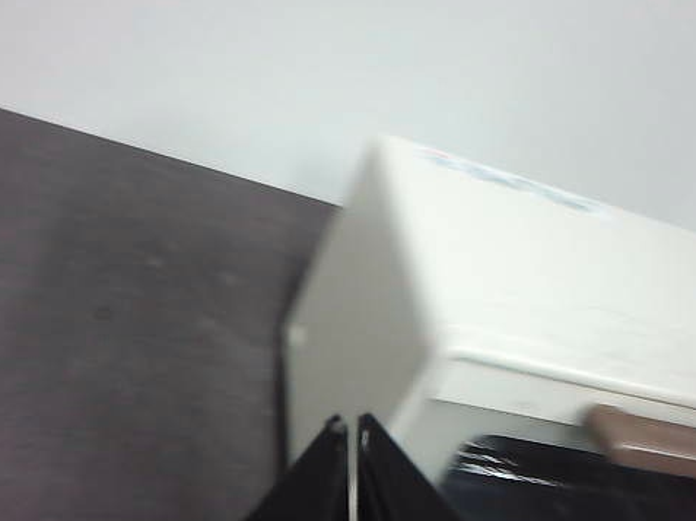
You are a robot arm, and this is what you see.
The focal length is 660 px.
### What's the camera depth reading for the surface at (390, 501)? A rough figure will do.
87 millimetres.

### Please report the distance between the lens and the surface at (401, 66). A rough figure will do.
674 millimetres.

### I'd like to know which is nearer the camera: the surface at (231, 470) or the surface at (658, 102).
The surface at (231, 470).

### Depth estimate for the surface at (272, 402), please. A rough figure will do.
484 millimetres.

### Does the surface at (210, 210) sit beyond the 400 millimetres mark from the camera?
Yes.

